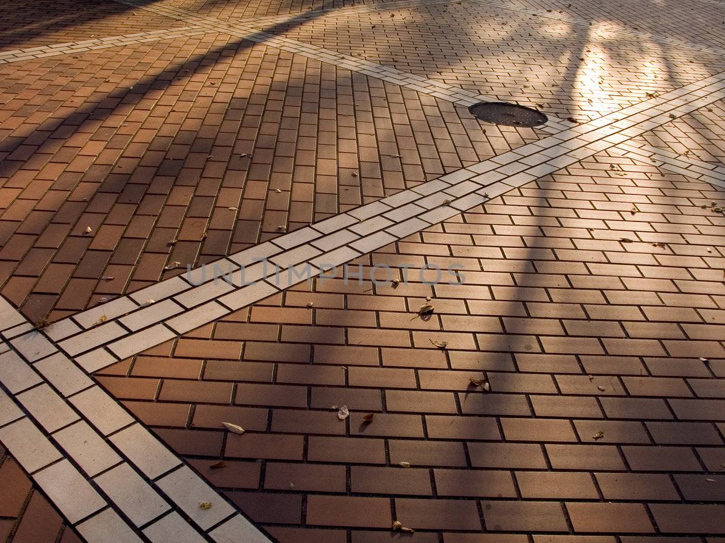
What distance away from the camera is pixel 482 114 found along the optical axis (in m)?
6.99

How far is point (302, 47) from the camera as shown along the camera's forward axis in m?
8.84

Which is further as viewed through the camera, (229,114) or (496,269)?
(229,114)

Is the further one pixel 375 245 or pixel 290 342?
pixel 375 245

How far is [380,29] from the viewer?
9972 millimetres

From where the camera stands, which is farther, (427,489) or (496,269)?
(496,269)

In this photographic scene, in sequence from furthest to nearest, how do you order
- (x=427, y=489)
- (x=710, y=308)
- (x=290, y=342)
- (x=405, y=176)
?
(x=405, y=176), (x=710, y=308), (x=290, y=342), (x=427, y=489)

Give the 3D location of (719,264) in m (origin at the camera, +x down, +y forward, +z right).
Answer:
(-0.05, 4.71, 2.52)

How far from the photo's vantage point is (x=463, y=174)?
5625 mm

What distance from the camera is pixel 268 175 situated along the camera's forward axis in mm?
5302

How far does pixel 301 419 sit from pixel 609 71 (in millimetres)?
7499

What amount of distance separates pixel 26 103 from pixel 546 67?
21.1 feet

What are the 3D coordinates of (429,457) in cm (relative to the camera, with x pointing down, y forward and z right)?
(85, 298, 31)

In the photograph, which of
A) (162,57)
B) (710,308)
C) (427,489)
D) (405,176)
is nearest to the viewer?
(427,489)

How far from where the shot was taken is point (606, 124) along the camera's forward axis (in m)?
6.98

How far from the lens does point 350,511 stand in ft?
8.82

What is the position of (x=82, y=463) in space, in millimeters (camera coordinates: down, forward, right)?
(839, 2745, -1224)

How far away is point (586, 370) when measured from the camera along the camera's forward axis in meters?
3.58

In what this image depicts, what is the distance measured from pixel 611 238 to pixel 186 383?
3.27 meters

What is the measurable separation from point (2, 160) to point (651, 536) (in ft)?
17.2

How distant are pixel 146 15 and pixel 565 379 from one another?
8.98m

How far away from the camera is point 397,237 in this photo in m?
4.61

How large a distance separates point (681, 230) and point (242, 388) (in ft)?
12.1
